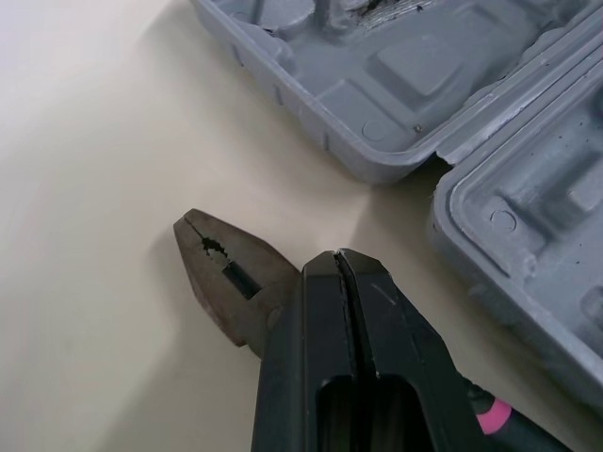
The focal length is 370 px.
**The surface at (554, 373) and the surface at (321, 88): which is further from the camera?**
The surface at (321, 88)

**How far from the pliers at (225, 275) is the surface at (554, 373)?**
About 3.5 in

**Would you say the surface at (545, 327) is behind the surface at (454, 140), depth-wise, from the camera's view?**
No

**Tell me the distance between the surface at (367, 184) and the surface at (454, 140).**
About 1.1 in

